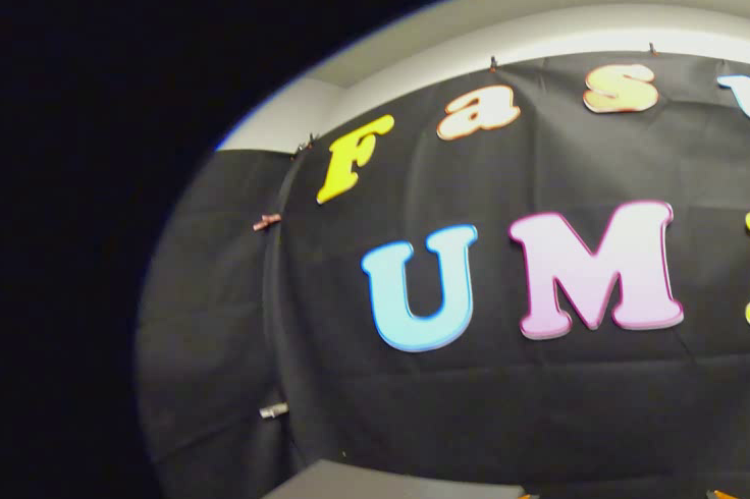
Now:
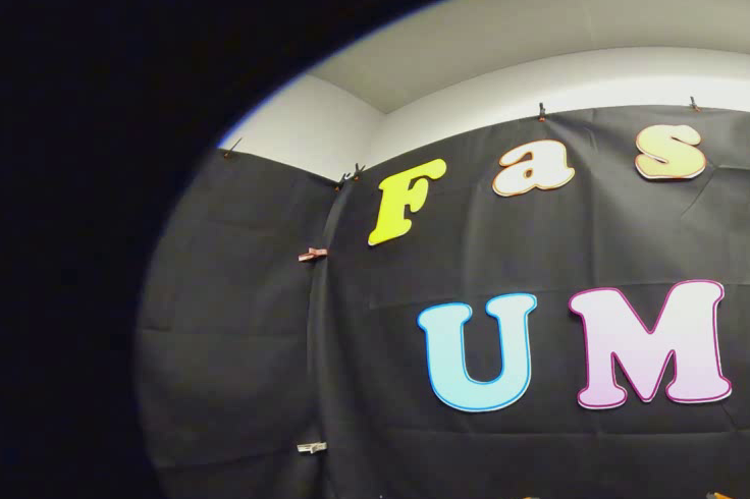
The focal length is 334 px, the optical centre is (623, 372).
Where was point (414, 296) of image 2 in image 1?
[358, 244]
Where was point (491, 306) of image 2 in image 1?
[432, 241]
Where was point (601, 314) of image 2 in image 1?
[542, 239]
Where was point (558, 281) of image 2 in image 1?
[499, 211]
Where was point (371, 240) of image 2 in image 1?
[319, 198]
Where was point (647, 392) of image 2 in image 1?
[593, 318]
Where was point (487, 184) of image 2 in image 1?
[432, 131]
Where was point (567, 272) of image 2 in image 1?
[508, 202]
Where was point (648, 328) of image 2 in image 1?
[591, 250]
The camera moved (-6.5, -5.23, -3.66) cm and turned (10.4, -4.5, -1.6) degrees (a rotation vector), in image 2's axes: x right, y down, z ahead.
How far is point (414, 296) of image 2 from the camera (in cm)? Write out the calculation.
Same point in image 1: (358, 244)
Lens distortion: too large to triangulate
Depth by eye ≈ 76.2 cm
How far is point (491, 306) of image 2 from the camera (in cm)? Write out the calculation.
Same point in image 1: (432, 241)
Lens distortion: too large to triangulate
Depth by eye ≈ 75.6 cm
